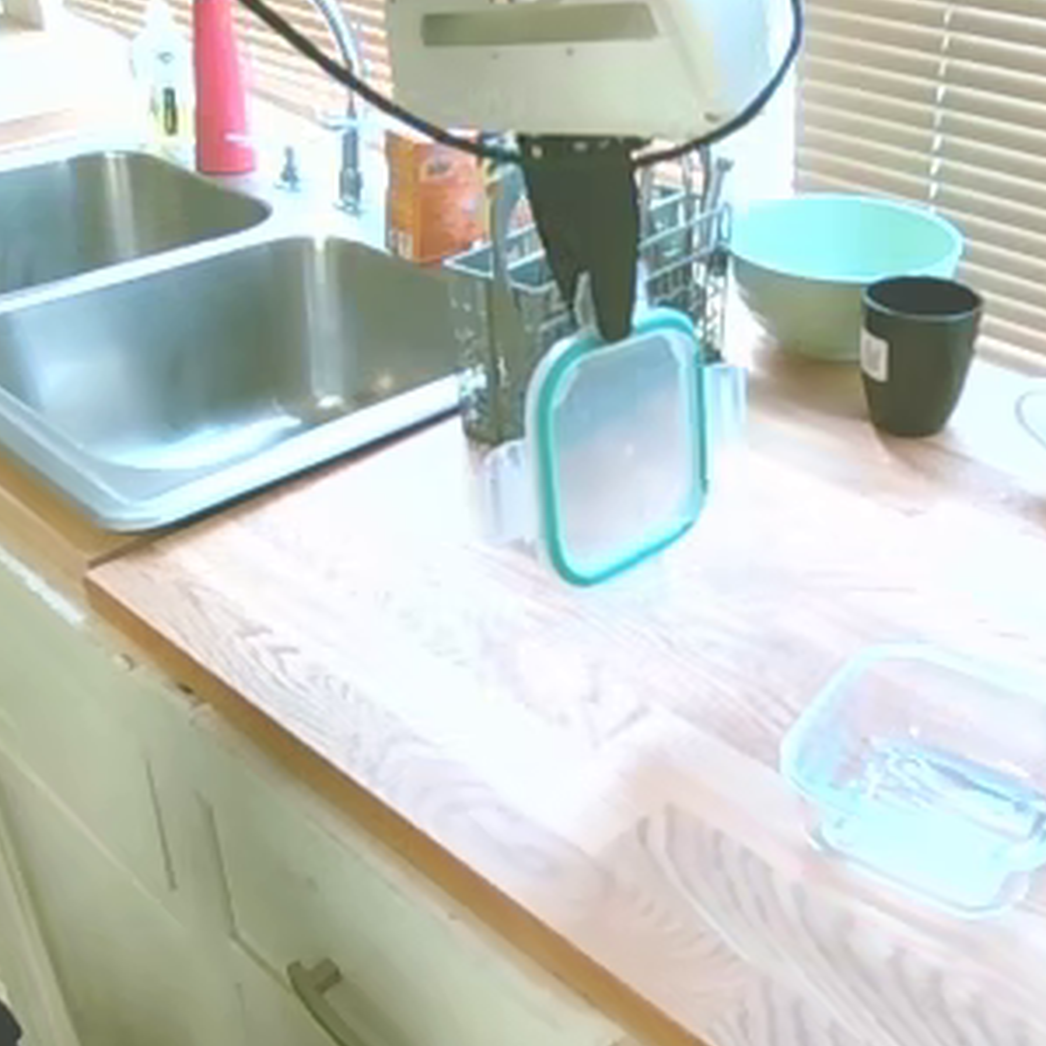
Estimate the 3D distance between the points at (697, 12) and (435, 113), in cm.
17.3
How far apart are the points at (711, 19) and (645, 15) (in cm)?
3.3
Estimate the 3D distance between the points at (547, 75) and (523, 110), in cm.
2.4
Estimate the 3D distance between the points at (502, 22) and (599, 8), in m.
0.06
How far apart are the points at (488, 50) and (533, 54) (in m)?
0.03
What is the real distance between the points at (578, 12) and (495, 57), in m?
0.06
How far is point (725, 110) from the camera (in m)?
0.53
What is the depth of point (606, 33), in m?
0.55
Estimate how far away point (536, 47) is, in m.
0.58
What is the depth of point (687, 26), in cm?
52.0
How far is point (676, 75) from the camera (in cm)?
53.8
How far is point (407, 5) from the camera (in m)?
0.62
